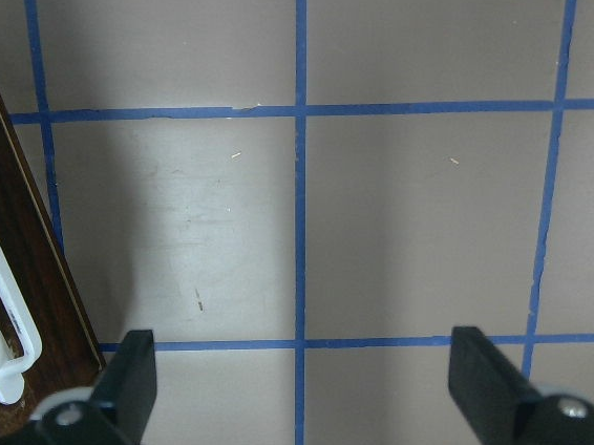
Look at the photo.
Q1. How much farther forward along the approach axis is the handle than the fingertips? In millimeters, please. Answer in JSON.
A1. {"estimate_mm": 150}

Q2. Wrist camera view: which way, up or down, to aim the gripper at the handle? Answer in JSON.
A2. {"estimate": "down"}

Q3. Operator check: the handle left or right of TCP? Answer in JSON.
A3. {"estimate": "left"}

